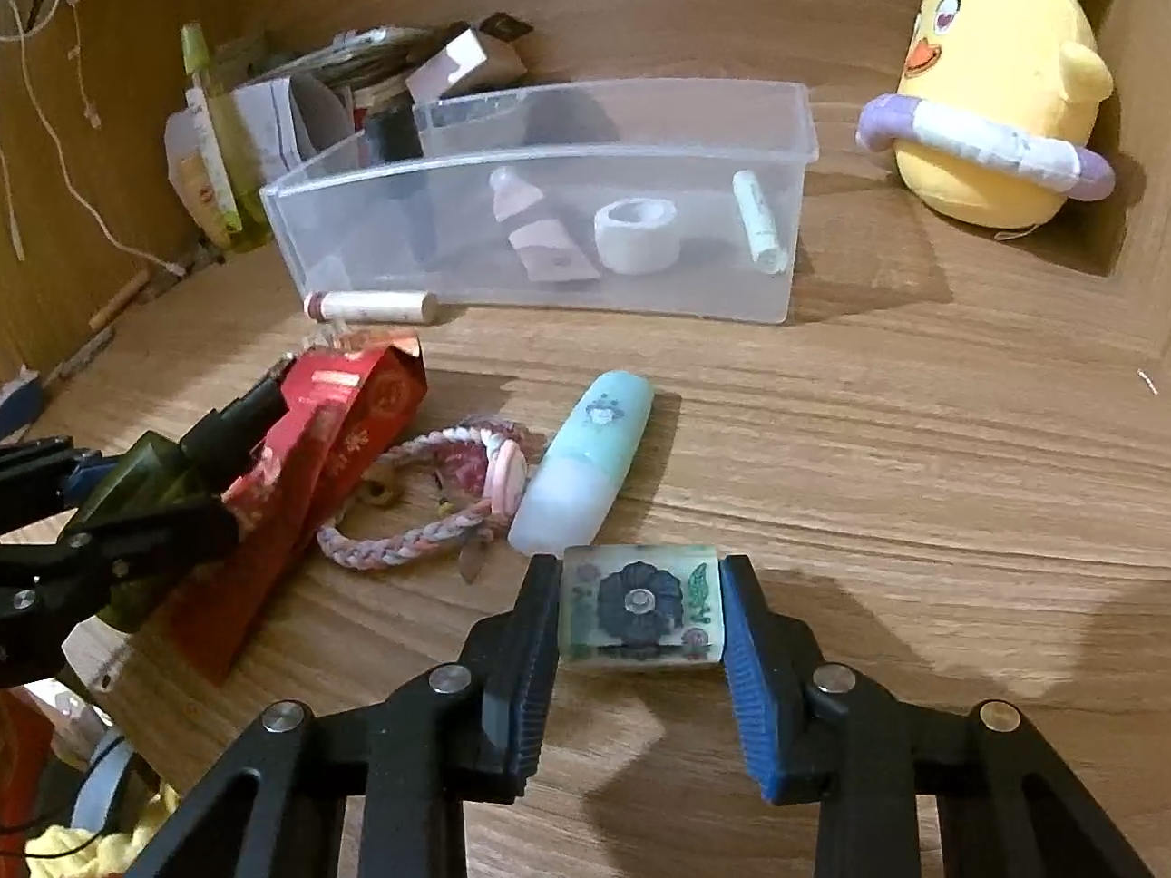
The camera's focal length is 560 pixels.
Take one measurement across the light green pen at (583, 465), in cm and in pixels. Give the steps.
Real span ≈ 2.4 cm
Edge pixels: (548, 447), (620, 485)
Span in pixels = sqrt((620 - 548)^2 + (485 - 447)^2) = 81 px
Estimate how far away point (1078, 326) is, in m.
0.208
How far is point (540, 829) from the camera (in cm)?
9.7
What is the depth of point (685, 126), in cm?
30.3
